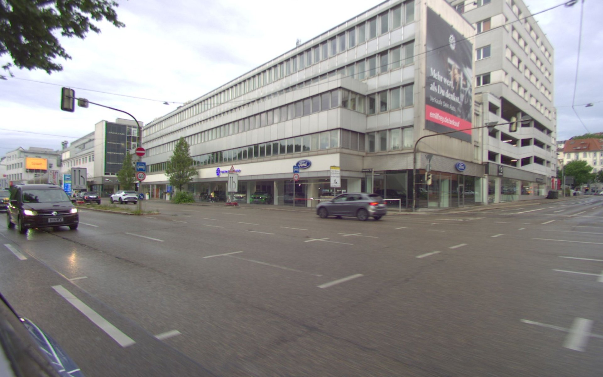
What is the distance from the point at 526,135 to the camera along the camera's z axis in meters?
45.7

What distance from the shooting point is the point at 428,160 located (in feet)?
80.5

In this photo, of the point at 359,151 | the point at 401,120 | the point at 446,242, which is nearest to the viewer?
the point at 446,242

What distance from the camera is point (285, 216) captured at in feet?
63.4

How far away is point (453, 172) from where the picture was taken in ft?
96.9

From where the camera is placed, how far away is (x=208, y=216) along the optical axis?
757 inches

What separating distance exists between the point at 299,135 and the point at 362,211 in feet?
55.0

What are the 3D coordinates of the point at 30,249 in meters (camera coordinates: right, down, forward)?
(-6.81, 1.56, 8.03)

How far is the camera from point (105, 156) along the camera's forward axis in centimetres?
7966

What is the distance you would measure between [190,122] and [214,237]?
182 ft

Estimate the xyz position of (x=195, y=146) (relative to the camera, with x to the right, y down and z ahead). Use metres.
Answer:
(-15.98, -6.32, 49.64)

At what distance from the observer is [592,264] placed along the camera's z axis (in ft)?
20.5

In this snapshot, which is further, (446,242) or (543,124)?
(543,124)

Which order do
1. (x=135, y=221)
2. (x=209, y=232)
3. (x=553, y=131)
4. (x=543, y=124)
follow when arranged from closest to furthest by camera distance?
(x=209, y=232) → (x=135, y=221) → (x=543, y=124) → (x=553, y=131)

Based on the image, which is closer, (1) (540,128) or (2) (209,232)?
(2) (209,232)

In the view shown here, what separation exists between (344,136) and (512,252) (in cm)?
2124

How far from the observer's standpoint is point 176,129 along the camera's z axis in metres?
66.5

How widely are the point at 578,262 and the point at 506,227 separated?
7.09 metres

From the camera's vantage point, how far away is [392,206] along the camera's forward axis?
1524 centimetres

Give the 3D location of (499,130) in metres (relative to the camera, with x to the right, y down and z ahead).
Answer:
(24.46, -6.67, 37.74)

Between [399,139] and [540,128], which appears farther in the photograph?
[540,128]

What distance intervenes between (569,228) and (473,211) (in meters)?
14.9

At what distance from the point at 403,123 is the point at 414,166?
154 inches
